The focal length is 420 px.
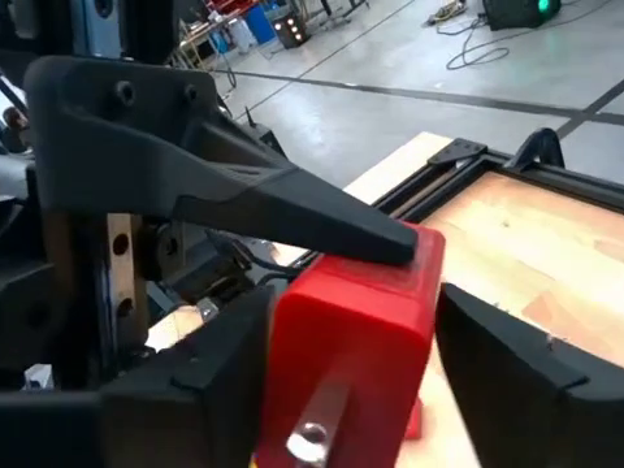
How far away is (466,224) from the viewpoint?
50.0cm

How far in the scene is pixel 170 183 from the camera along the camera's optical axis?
0.094 m

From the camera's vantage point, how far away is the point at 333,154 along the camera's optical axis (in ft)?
9.482

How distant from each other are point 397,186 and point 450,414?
33.1cm

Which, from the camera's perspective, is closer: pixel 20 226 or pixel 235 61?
pixel 20 226

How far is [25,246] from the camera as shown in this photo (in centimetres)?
10.8

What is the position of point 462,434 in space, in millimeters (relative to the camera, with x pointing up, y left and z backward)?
(-156, -117, -325)

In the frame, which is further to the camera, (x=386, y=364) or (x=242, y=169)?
(x=242, y=169)

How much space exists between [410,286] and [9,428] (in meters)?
0.064

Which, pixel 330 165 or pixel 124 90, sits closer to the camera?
pixel 124 90

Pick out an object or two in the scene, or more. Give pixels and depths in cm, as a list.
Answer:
- red block (359,330): 7.2 cm

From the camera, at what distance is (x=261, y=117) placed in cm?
438.2

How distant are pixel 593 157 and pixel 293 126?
8.136ft

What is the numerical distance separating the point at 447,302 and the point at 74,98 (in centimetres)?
9.2

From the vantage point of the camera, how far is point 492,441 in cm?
7.8

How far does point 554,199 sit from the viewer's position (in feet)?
1.513

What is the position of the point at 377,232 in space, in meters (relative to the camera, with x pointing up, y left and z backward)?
(0.000, -0.014, -0.089)

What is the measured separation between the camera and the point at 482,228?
483 millimetres
